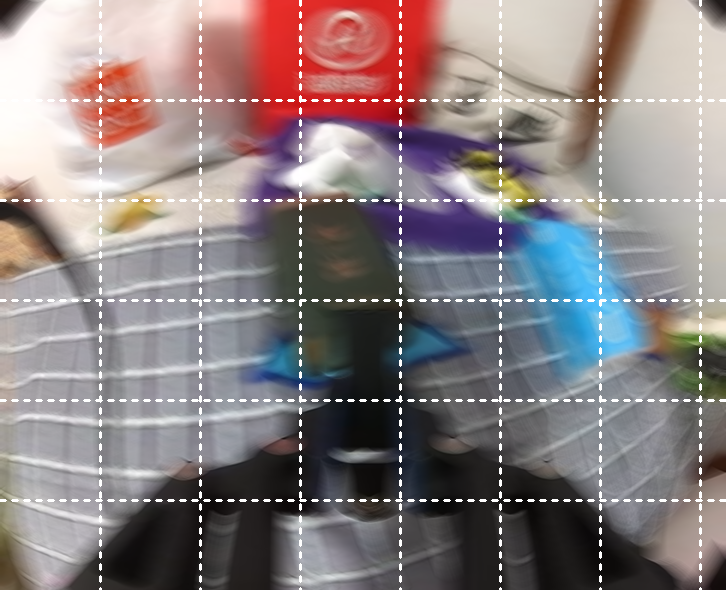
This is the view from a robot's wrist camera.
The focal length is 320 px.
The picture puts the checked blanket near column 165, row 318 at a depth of 22.0 cm.
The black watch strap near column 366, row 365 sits 12.4 cm from the camera.
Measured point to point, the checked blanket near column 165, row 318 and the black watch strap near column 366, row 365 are 18.9 cm apart.
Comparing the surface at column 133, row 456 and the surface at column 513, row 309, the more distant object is the surface at column 513, row 309.
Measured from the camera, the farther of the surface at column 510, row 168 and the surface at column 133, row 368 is the surface at column 510, row 168.
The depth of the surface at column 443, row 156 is 41.8 cm.
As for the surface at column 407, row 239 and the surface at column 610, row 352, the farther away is the surface at column 407, row 239.
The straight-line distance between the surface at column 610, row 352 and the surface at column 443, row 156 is 34.3 cm.
